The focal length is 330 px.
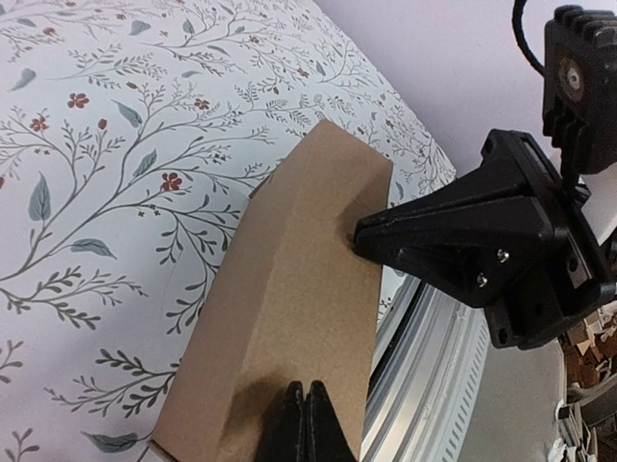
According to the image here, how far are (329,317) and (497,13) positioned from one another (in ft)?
2.132

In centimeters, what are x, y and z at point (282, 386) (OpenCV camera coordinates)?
(-0.8, 4.9, 9.6)

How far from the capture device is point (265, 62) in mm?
344

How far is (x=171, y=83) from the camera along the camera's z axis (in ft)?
0.798

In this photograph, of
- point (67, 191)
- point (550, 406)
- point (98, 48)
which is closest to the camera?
point (67, 191)

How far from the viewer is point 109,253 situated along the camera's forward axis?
6.40 inches

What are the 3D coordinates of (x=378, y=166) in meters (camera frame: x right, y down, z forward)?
(0.039, -0.037, 0.181)

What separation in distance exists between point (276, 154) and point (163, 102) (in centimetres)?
10.8

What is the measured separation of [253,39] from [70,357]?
0.381 meters

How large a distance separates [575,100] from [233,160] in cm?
22.7

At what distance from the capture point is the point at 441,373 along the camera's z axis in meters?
0.292

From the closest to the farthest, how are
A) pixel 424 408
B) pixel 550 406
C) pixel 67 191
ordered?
pixel 67 191, pixel 424 408, pixel 550 406

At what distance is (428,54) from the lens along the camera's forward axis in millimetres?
562

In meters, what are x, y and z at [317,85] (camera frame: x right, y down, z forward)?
(0.011, -0.186, 0.392)

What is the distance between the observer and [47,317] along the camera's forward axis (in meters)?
0.126

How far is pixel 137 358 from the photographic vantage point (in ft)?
0.488

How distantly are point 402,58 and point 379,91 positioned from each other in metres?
0.151

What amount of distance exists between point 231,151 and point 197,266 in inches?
4.07

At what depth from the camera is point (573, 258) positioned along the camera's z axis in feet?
0.347

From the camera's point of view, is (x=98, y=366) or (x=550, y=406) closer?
(x=98, y=366)

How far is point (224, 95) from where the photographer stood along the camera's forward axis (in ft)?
0.910

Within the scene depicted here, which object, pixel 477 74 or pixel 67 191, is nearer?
pixel 67 191

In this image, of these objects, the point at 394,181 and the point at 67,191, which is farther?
the point at 394,181
